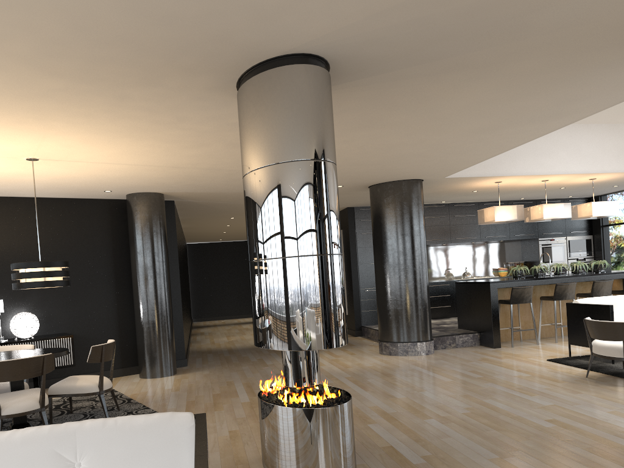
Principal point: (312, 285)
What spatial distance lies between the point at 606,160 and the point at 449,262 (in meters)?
4.21

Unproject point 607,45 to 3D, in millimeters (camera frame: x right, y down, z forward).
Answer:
(1941, -1575, 3528)

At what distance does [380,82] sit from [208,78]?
1.24 m

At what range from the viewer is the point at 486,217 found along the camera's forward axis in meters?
9.13

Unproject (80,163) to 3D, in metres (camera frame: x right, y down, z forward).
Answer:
(-2.50, -1.32, 5.80)

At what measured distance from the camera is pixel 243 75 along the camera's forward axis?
11.8ft

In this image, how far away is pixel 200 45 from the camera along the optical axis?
312 centimetres

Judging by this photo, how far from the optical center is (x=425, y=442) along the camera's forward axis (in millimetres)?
4210

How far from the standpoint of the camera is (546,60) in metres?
3.71

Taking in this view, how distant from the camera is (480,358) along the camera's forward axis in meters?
7.80

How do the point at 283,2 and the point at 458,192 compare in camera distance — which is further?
the point at 458,192

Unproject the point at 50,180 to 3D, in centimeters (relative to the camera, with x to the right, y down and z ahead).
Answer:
(-320, -129, 658)

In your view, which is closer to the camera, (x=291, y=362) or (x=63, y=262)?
(x=291, y=362)

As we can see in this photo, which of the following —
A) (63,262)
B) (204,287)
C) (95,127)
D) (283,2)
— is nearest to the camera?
(283,2)

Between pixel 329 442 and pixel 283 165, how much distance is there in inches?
69.3

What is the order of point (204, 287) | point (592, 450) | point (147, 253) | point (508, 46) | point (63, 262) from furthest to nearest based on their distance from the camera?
point (204, 287), point (147, 253), point (63, 262), point (592, 450), point (508, 46)

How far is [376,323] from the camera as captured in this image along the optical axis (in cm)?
1143

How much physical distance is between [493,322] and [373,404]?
12.6 ft

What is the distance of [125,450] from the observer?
2253 millimetres

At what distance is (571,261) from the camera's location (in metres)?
12.4

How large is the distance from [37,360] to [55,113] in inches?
85.6

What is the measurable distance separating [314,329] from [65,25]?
2150mm

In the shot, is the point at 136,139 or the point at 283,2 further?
the point at 136,139
